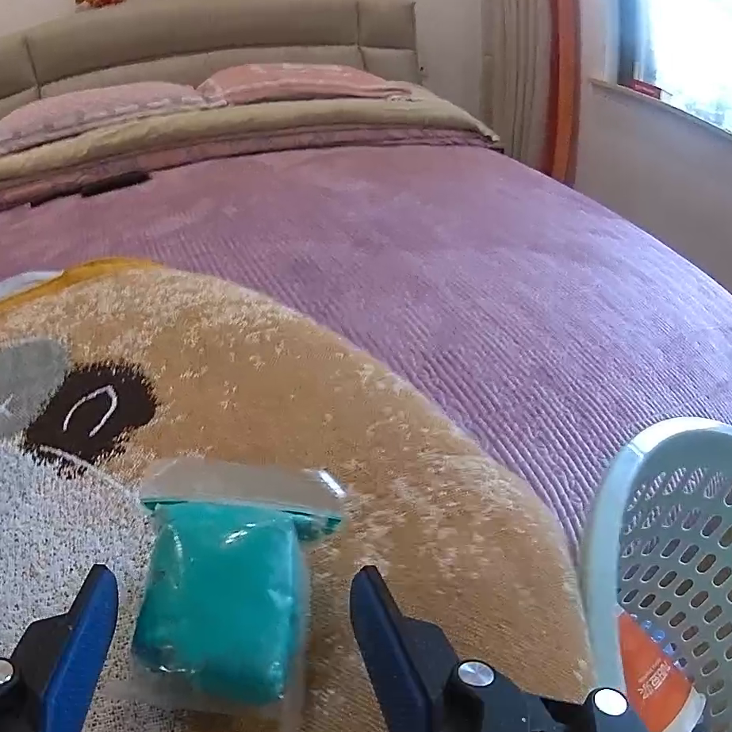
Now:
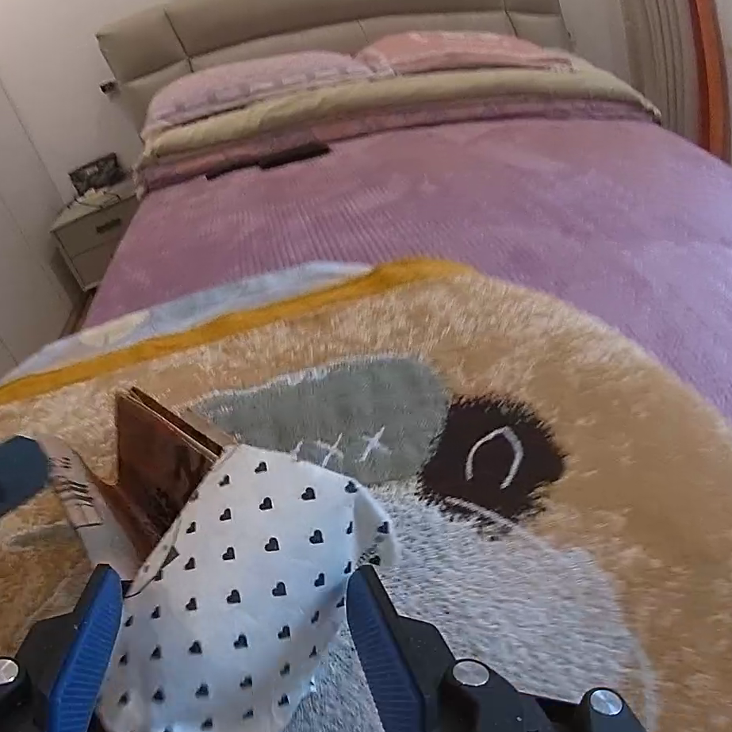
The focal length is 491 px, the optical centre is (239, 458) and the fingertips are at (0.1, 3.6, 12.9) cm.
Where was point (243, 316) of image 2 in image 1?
out of view
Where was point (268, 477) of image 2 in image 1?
out of view
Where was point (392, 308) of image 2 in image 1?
[58, 301]
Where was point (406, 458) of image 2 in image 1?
[20, 418]
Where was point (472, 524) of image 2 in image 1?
[55, 466]
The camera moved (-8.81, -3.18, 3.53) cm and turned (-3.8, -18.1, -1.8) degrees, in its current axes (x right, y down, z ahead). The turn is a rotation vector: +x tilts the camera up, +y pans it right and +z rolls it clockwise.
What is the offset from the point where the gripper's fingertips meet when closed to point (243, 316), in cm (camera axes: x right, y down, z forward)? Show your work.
In image 1: out of view, so can't triangulate
Depth ≈ 26.4 cm
Right of the camera ≈ 0.2 cm
Down from the camera ≈ -7.9 cm
From the fingertips = (right, down, depth) - fingertips = (0.2, -7.9, 26.4) - (0.1, 3.6, 12.9) = (0.1, -11.5, 13.5) cm
Between the fingers? no
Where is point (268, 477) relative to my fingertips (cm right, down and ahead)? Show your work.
In image 1: out of view, so can't triangulate
Depth ≈ 12.6 cm
Right of the camera = (x - centre x) · depth / focal length = (268 - 239) · 12.6 / 491 = 0.7 cm
Down from the camera = (y - centre y) · depth / focal length = (477 - 458) · 12.6 / 491 = 0.5 cm
From the fingertips = (right, down, depth) - fingertips = (0.7, 0.5, 12.6) - (0.1, 3.6, 12.9) = (0.6, -3.1, -0.3) cm
Between the fingers? no
